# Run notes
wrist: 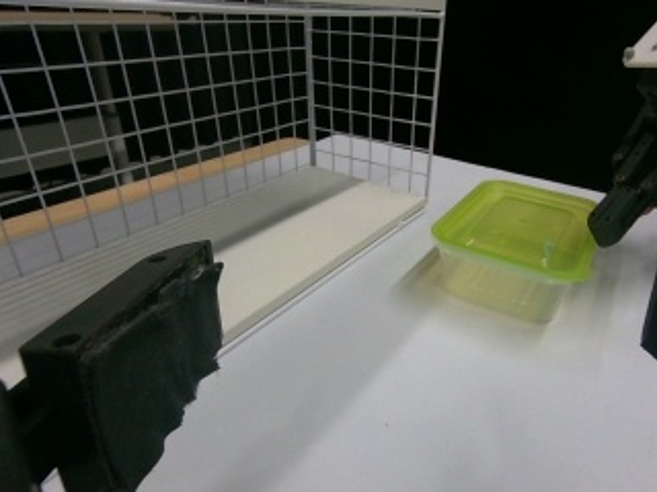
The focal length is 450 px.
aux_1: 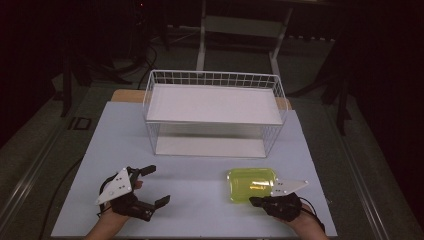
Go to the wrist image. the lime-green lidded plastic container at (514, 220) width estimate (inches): 4.3
